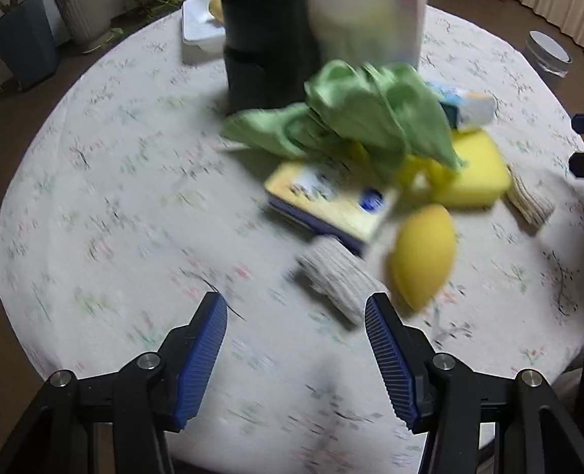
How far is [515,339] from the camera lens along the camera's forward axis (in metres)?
0.16

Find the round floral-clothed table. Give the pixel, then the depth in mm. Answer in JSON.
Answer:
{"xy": [103, 201], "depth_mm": 230}

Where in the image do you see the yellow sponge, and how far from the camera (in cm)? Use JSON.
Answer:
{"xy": [475, 175], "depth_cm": 19.3}

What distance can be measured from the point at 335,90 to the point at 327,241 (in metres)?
0.09

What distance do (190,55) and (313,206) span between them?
289 mm

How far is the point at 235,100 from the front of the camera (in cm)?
24.7

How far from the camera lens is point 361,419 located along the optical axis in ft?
0.50

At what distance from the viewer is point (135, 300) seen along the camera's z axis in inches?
7.49

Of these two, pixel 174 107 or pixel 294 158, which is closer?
pixel 294 158

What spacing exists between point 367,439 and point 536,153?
29.5cm

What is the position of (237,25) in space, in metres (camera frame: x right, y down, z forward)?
(-0.041, -0.156, 0.192)

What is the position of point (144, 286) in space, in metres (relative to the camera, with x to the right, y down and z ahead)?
(-0.099, 0.035, 0.195)

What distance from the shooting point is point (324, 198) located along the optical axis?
7.47 inches

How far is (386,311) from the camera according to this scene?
0.10m

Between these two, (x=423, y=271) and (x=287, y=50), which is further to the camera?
(x=287, y=50)

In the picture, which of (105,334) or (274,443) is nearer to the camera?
(274,443)

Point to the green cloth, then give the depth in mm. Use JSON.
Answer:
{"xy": [348, 114], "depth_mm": 159}

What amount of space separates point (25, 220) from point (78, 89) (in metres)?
0.22

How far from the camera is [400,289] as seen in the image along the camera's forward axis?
6.73 inches

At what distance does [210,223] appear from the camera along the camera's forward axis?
0.22 metres
